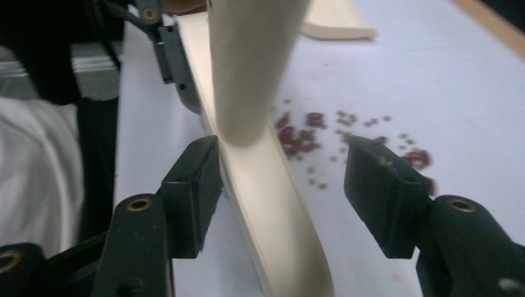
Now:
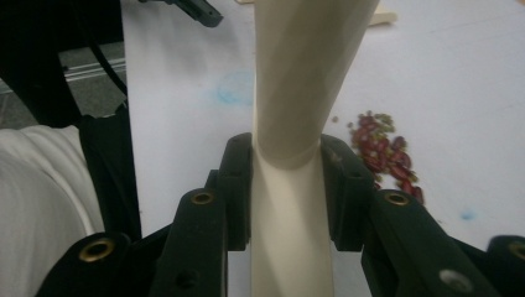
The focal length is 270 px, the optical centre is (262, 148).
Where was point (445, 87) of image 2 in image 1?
[414, 97]
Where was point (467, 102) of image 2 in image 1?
[432, 111]
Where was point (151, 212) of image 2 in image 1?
[128, 178]
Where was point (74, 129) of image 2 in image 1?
[74, 107]
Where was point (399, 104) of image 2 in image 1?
[369, 107]
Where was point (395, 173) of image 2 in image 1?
hidden
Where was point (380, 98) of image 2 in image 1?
[352, 101]
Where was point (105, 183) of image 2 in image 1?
[92, 156]
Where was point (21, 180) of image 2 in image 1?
[15, 141]
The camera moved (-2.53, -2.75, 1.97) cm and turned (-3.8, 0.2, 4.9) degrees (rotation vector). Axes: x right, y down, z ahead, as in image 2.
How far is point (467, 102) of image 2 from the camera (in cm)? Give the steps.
Same point in image 1: (432, 111)
Lens distortion: small
Corrected for the turn = (432, 111) rotated by (3.8, -0.2, -4.9) degrees = (428, 78)
Shift in x = 428 - 467 = -39 px
Pixels from centre = 428 - 262 = 166 px
Depth = (focal length · move right - pixels from centre · move ahead) / shift = (270 · (-2.53) - 166 · 1.97) / (-39) = (-683.1 - 327.02) / (-39) = -1010.12 / (-39) = 25.9 cm
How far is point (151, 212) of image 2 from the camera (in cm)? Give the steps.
Same point in image 1: (128, 178)
Lens distortion: small
Corrected for the turn = (128, 178) rotated by (3.8, -0.2, -4.9) degrees = (130, 171)
Shift in y = 171 - 212 = -41 px
Pixels from centre = 171 - 148 = 23 px
Depth = (focal length · move down - pixels from centre · move ahead) / shift = (270 · (-2.75) - 23 · 1.97) / (-41) = (-742.5 - 45.31) / (-41) = -787.81 / (-41) = 19.2 cm
